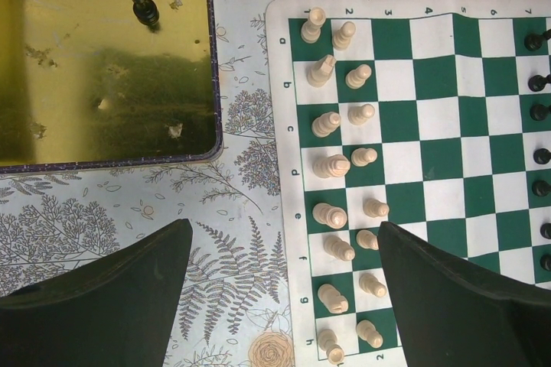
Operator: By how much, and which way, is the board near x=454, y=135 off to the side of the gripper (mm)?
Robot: 154 mm right
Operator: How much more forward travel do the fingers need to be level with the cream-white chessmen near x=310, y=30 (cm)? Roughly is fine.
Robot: 19 cm
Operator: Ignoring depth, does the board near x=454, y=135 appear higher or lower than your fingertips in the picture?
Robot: Higher
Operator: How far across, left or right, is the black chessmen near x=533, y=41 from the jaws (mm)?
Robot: 234 mm right
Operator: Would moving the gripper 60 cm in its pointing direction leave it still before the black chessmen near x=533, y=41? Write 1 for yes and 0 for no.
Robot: 0
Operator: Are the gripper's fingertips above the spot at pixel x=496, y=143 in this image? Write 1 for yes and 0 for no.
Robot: 0
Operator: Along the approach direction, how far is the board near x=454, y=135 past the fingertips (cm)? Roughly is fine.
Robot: 15 cm
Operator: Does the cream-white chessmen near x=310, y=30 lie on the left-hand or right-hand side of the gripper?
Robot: Right
